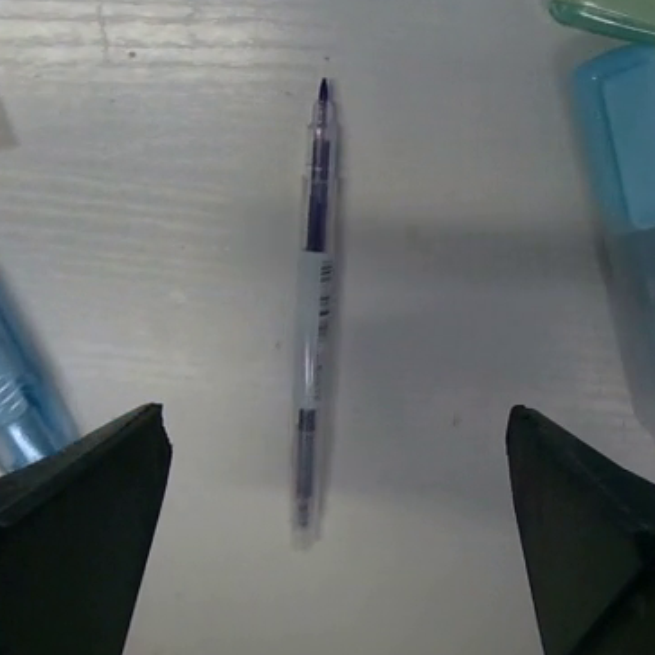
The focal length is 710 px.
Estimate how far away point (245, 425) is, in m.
0.223
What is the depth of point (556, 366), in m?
0.215
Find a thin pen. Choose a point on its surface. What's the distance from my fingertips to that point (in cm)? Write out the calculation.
Where the fingertips would meet: pixel (335, 425), depth ≈ 14.9 cm
Thin pen: pixel (310, 321), depth ≈ 21.1 cm
Ahead = object depth - fingertip depth = 21.1 - 14.9 = 6.2 cm
Right of the fingertips ≈ -1.0 cm
Down from the fingertips ≈ -2.3 cm
Straight-line distance = √(ahead² + right² + down²) = √(6.2² + (-1.0)² + (-2.3)²) = 6.7 cm
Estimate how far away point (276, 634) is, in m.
0.251
